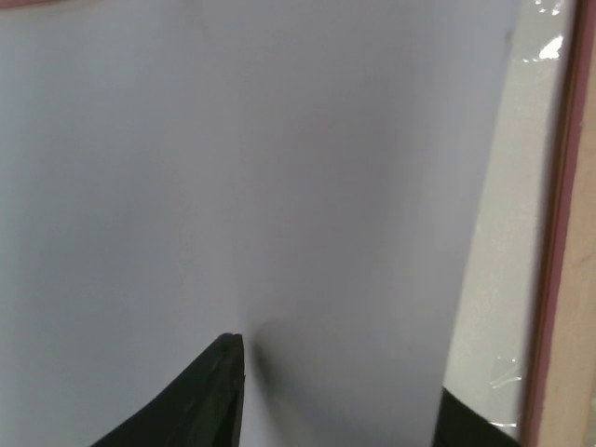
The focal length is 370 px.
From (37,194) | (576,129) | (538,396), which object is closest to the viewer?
(576,129)

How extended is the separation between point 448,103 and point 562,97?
0.123 ft

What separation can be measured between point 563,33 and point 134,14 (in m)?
0.17

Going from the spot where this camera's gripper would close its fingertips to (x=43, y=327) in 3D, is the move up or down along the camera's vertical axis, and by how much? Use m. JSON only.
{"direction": "down", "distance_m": 0.028}

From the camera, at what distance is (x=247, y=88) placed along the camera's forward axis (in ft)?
0.51

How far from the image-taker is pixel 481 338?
15.2 centimetres

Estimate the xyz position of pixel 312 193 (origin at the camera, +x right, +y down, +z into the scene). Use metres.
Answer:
(0.006, -0.014, 0.158)

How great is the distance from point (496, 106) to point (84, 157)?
0.623 feet

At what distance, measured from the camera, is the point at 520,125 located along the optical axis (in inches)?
5.21

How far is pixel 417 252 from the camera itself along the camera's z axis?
0.499 ft

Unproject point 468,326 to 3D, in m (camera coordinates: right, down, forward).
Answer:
(0.071, 0.043, 0.152)

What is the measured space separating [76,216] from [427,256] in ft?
0.59

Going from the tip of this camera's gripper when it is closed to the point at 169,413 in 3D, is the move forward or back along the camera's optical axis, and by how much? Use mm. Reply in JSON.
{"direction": "back", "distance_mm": 37}

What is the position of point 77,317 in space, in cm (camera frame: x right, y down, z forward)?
(-12.8, 5.3, 20.8)

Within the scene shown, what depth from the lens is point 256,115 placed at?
0.16 metres

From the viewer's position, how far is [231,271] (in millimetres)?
177

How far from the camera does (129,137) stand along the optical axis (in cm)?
17.5

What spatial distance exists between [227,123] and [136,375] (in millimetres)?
151

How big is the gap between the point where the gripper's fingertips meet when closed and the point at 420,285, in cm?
7.8

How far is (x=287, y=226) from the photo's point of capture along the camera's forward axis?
0.16m

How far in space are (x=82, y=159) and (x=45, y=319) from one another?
0.342 ft

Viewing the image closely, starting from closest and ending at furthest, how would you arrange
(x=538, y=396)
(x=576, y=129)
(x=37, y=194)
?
(x=576, y=129)
(x=538, y=396)
(x=37, y=194)

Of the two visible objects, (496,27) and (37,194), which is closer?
(496,27)

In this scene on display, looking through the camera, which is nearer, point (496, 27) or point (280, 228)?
point (496, 27)

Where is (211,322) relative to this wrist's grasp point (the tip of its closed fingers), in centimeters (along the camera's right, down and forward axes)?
(-4.6, 1.6, 9.0)

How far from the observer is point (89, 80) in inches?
6.84

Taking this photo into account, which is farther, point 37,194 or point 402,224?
point 37,194
